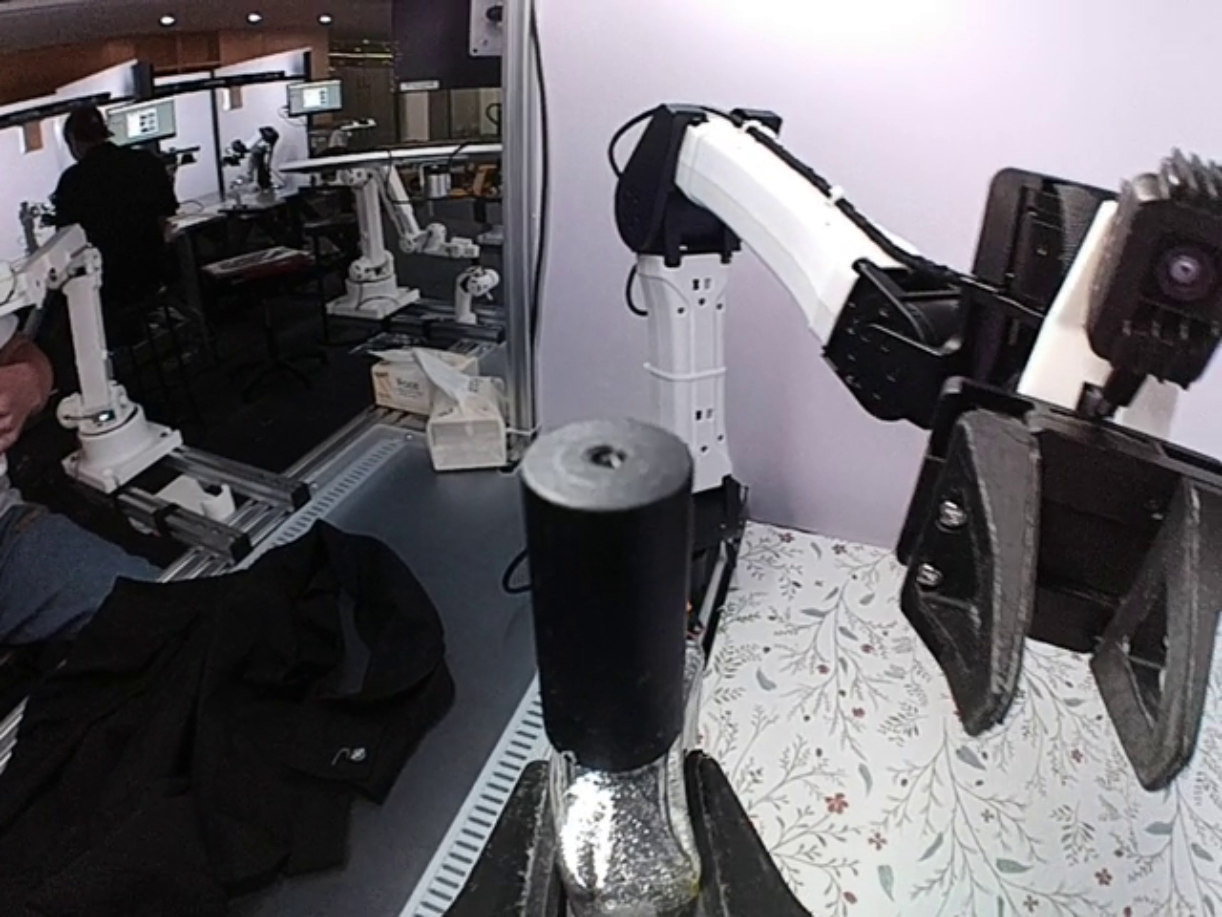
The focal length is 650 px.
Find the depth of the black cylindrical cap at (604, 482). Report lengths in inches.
About 1.9 inches.
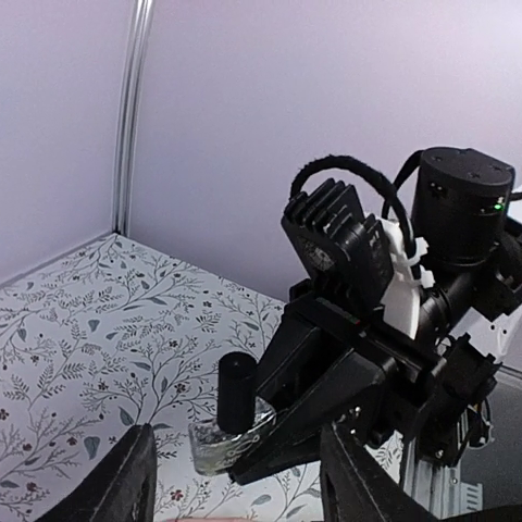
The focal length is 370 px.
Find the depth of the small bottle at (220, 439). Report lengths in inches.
About 5.6 inches.
